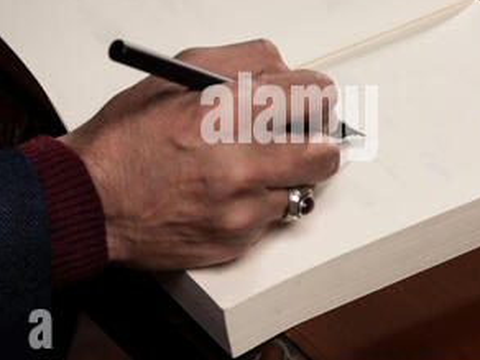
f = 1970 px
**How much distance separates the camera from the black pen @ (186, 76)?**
96.1 cm

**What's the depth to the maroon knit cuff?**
95.9 cm

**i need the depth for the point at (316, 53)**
105.1 cm

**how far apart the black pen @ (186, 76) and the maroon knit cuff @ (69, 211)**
8.7 cm

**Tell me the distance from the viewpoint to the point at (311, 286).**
92.3 cm

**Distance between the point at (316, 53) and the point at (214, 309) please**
19.2 cm

